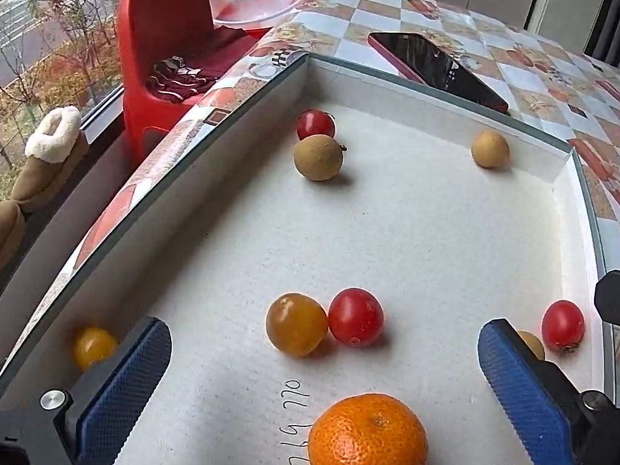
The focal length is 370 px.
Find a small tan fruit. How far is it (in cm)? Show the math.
Location: (318, 156)
Endpoints: (293, 152), (342, 162)
Size in pixels = √((342 - 293)² + (162 - 152)²) = 50 px
Physical size ≈ 2.7 cm
Depth = focal length · physical size / size in pixels = 370 · 2.7 / 50 = 20.0 cm
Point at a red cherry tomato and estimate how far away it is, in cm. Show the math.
Location: (355, 317)
Endpoints: (355, 288), (355, 346)
Size in pixels = 346 - 288 = 58 px
Physical size ≈ 2.2 cm
Depth = focal length · physical size / size in pixels = 370 · 2.2 / 58 = 14.0 cm
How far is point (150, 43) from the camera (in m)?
0.72
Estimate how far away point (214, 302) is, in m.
0.15
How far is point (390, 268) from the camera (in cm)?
17.5
